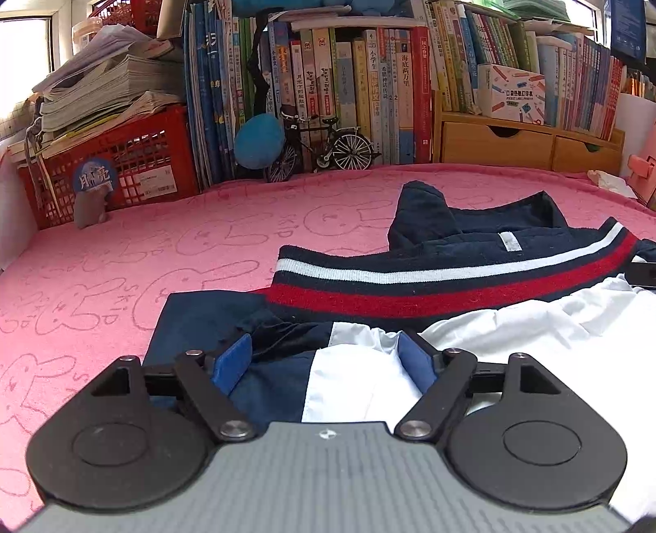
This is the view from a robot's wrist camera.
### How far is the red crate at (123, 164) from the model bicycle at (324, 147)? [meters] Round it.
0.30 m.

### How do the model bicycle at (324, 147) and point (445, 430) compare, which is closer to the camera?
Point (445, 430).

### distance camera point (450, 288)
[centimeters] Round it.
16 cm.

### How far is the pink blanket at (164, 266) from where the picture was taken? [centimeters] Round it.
25 cm.

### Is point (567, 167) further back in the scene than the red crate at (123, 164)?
Yes.

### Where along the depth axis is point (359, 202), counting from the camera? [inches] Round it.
13 in.

